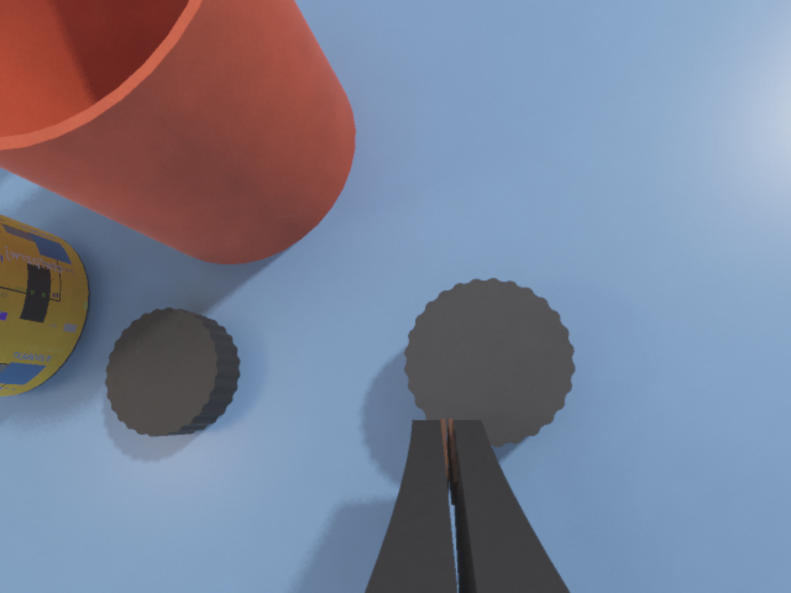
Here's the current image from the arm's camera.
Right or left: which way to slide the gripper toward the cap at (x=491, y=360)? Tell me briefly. Right, judging by the image.
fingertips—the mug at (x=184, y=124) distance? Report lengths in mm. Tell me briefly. Close to 95 mm.
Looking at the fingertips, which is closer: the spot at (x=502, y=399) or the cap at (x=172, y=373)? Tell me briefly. The spot at (x=502, y=399) is the nearer one.
